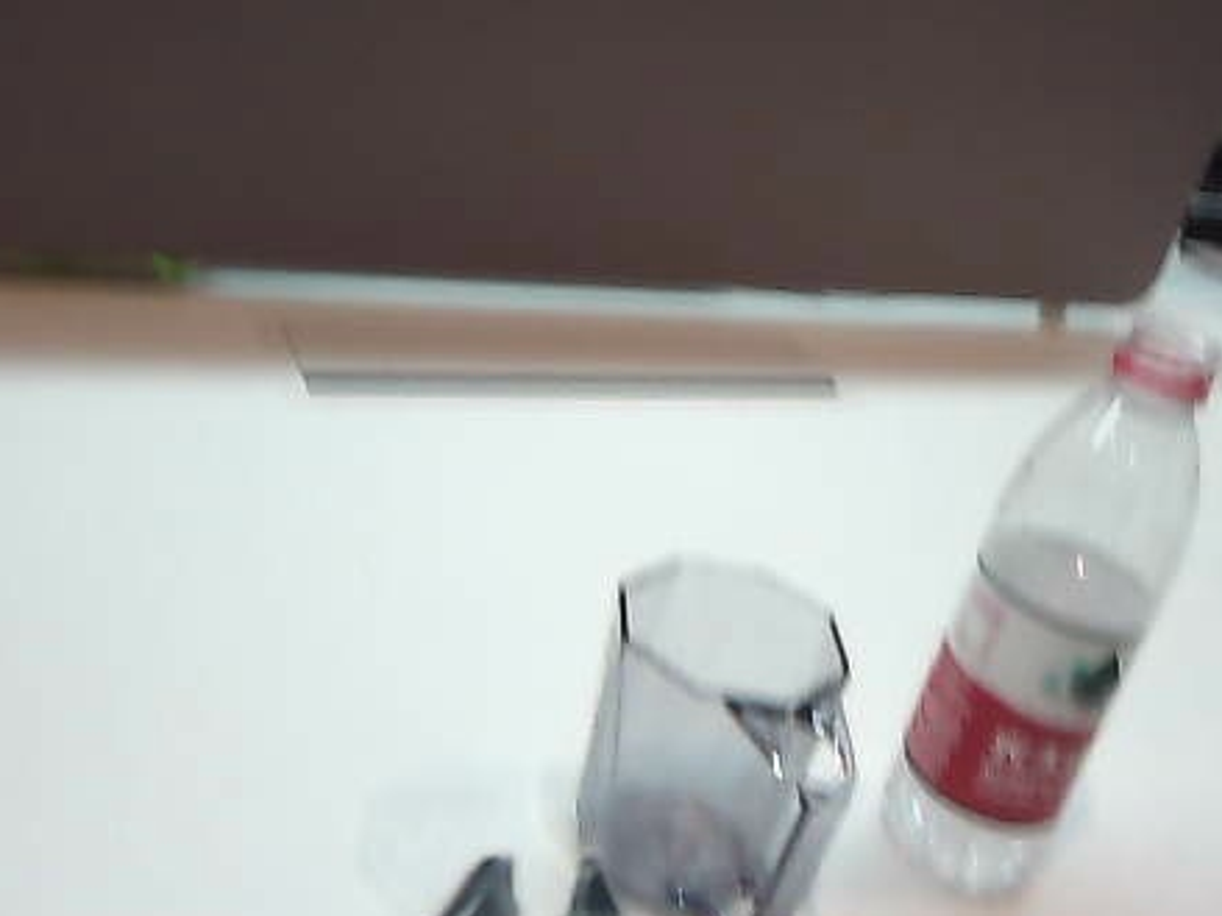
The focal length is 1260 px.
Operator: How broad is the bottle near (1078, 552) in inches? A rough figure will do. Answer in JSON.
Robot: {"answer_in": 2}
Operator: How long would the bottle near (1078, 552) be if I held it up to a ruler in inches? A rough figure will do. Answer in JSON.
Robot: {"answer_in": 9}
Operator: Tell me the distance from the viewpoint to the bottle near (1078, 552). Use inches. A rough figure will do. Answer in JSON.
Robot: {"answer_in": 16}
